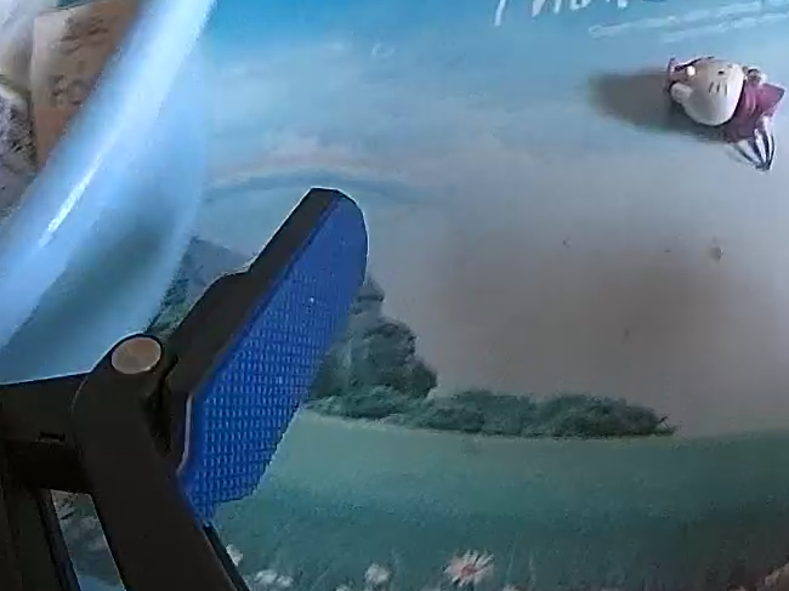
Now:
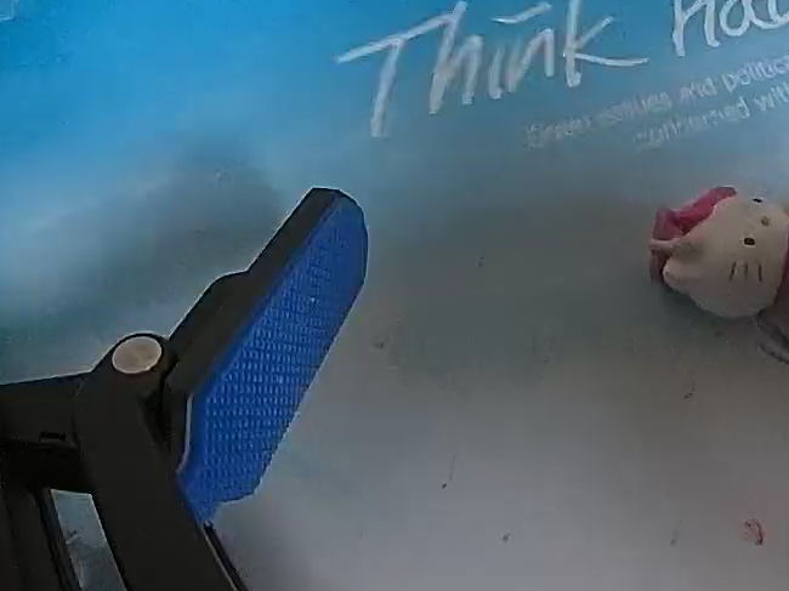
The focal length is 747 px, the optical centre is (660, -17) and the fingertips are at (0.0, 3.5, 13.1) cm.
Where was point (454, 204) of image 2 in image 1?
[546, 62]
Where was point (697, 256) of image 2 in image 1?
[691, 83]
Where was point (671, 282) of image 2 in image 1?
[676, 96]
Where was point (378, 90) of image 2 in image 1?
[499, 2]
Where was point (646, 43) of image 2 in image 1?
out of view
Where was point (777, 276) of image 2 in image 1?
[735, 99]
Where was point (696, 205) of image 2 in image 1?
[693, 61]
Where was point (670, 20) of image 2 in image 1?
out of view
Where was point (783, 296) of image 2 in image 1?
[738, 113]
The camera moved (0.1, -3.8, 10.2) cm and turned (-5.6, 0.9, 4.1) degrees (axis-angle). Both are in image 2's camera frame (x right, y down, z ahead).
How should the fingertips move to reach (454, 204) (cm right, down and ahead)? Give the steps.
Same point in image 1: (546, 62)
Lens distortion: significant, but it mostly cancels in the depth
Corrected for the turn = (546, 62) rotated by (5.6, -0.9, -4.1) degrees = (538, -3)
Disparity in y = -3 - 204 = -207 px
Pixels from centre = -3 - (-17) = 14 px
Depth = (focal length * move down - pixels from centre * move ahead) / disparity = (747 * (-3.8) - 14 * 10.2) / (-207) = (-2838.6 - 142.8) / (-207) = -2981.4 / (-207) = 14.4 cm
Right of the camera ~ -4.2 cm
Down from the camera ~ 4.5 cm
From the fingertips = (right, down, depth) - fingertips = (-4.2, 4.5, 14.4) - (0.0, 3.5, 13.1) = (-4.2, 1.0, 1.3) cm
Between the fingers? maybe
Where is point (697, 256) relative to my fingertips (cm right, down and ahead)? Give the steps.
Same point in image 1: (691, 83)
Lens distortion: small
Corrected for the turn = (691, 83) rotated by (5.6, -0.9, -4.1) degrees = (683, 7)
Disparity in y = 7 - 256 = -249 px
Pixels from centre = 7 - (-17) = 24 px
Depth = (focal length * move down - pixels from centre * move ahead) / disparity = (747 * (-3.8) - 24 * 10.2) / (-249) = (-2838.6 - 244.8) / (-249) = -3083.4 / (-249) = 12.4 cm
Right of the camera ~ 0.7 cm
Down from the camera ~ 4.8 cm
From the fingertips = (right, down, depth) - fingertips = (0.7, 4.8, 12.4) - (0.0, 3.5, 13.1) = (0.7, 1.3, -0.7) cm
Between the fingers? maybe
